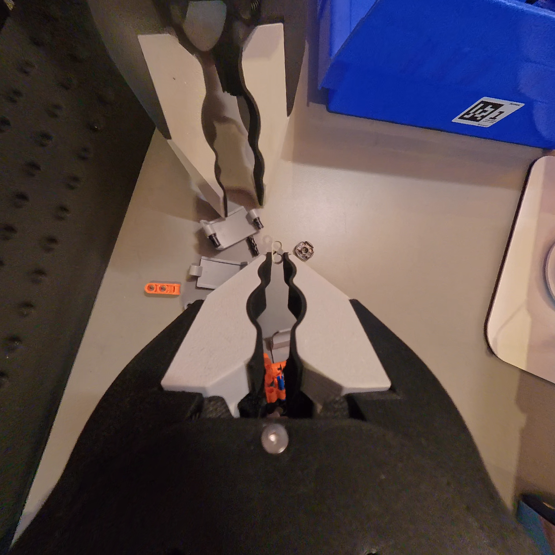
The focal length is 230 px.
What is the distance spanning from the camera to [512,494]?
21.9 cm

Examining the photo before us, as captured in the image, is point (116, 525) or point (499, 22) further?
point (499, 22)

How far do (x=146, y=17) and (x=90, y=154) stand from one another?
0.097 meters

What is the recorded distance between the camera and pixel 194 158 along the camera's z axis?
0.140m

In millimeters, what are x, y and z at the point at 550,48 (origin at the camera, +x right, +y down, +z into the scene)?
(167, -140, 143)

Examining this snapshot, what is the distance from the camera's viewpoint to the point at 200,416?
0.060 metres

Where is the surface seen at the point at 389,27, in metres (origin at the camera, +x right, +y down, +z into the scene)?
(0.065, -0.145, 0.135)

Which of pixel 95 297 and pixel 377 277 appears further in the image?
pixel 377 277

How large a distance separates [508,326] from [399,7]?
27.0cm

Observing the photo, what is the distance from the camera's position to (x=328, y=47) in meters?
0.164

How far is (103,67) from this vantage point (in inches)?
6.42

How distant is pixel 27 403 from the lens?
14.5 centimetres

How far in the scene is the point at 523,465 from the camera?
0.223 m

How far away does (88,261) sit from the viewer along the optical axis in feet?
0.523

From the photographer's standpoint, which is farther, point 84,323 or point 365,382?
point 84,323

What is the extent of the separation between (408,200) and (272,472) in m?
0.243

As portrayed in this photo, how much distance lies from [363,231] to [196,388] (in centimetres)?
19.2

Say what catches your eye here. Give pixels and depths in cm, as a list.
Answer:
- blue bin (435, 66): 15.9 cm
